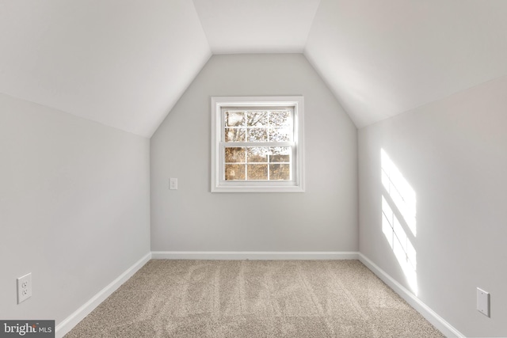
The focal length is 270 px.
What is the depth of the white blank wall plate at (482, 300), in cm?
136.2
